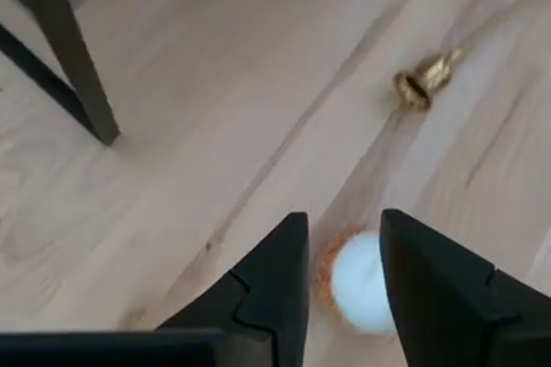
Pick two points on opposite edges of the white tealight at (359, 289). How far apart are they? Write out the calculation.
Actual span ~ 5.2 cm
Edge pixels: (350, 237), (367, 334)
Apparent span = sqrt((367 - 350)**2 + (334 - 237)**2) = 98 px
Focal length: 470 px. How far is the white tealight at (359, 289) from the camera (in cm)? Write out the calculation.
Depth = focal length * actual span / apparent span = 470 * 5.2 / 98 = 24.9 cm
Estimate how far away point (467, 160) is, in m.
0.327
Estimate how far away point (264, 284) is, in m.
0.070
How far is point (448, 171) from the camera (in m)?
0.322
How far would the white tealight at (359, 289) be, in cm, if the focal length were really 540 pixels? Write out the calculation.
Depth = focal length * actual span / apparent span = 540 * 5.2 / 98 = 28.7 cm
